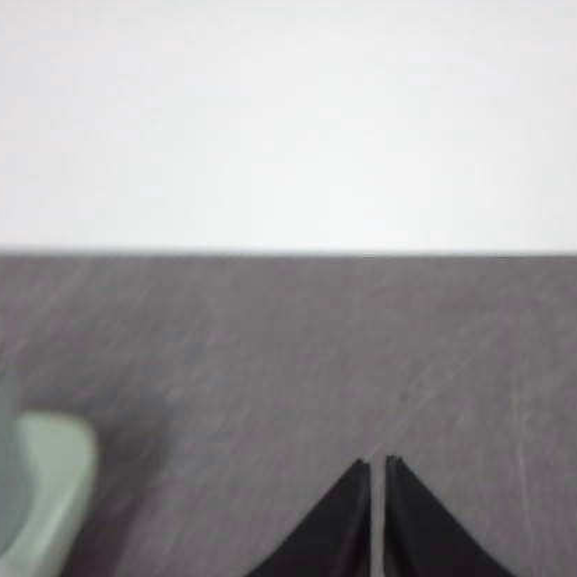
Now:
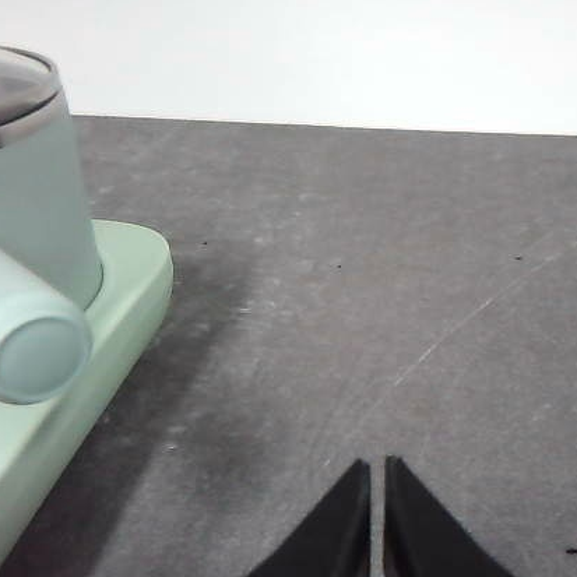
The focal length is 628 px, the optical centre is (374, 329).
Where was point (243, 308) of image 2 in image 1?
[161, 474]
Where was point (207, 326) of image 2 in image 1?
[128, 497]
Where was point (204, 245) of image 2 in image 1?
[119, 406]
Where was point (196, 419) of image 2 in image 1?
out of view
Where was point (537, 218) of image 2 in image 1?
[418, 351]
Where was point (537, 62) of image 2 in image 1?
[412, 198]
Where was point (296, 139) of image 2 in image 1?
[201, 272]
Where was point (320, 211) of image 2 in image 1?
[227, 356]
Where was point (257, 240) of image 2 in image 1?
[170, 397]
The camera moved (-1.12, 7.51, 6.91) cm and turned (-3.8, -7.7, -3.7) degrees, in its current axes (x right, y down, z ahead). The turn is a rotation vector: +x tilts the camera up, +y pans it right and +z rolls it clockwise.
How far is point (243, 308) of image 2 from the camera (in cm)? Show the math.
Same point in image 1: (161, 474)
Lens distortion: small
With the camera's turn undone = (161, 474) rotated by (3.8, 7.7, 3.7) degrees = (246, 416)
Shift in y = 416 − 308 = 108 px
Pixels from centre = 416 − 329 = 87 px
Depth = (focal length × move down − pixels from centre × move ahead) / shift = (628 × 7.51 − 87 × 6.91) / 108 = (4716.28 − 601.17) / 108 = 4115.11 / 108 = 38.1 cm
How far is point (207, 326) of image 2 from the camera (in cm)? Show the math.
Same point in image 1: (128, 497)
Lens distortion: small
With the camera's turn undone = (128, 497) rotated by (3.8, 7.7, 3.7) degrees = (215, 434)
Shift in y = 434 − 326 = 108 px
Pixels from centre = 434 − 329 = 105 px
Depth = (focal length × move down − pixels from centre × move ahead) / shift = (628 × 7.51 − 105 × 6.91) / 108 = (4716.28 − 725.55) / 108 = 3990.73 / 108 = 37.0 cm
